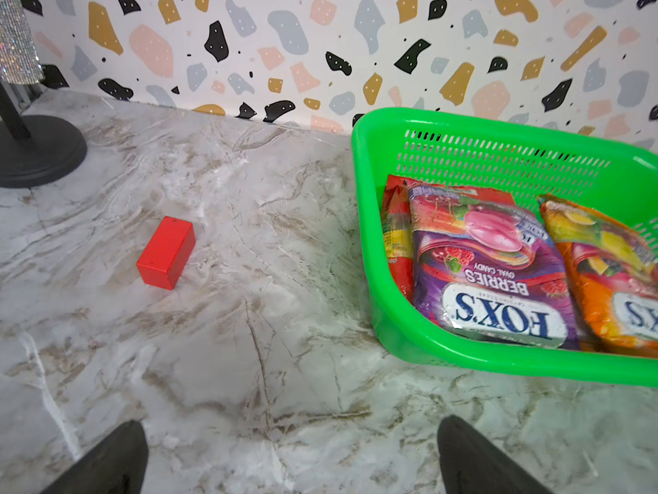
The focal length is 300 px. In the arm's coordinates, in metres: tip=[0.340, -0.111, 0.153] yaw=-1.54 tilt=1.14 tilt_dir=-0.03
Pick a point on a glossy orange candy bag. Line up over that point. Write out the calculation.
Glossy orange candy bag: at (635, 314)
Going straight down, the gripper lands at: (265, 479)
Gap right in the image ≈ 0.270 m
Gap up in the image ≈ 0.094 m
Image right, in the arm's axes = (cos(yaw), sin(yaw)) = (cos(-1.54), sin(-1.54)) = (0.031, -1.000)
Image up, in the arm's axes = (-sin(yaw), cos(yaw)) = (1.000, 0.031)
Move = gap right · image right + gap up · image up = 0.270 · (0.031, -1.000) + 0.094 · (1.000, 0.031) = (0.102, -0.267) m
Goal = tip + move = (0.340, -0.111) + (0.102, -0.267) = (0.442, -0.378) m
Length of the move = √(0.102² + (-0.267)²) = 0.286 m
Already lined up (within 0.02 m)? 0.286 ≥ 0.02, so no
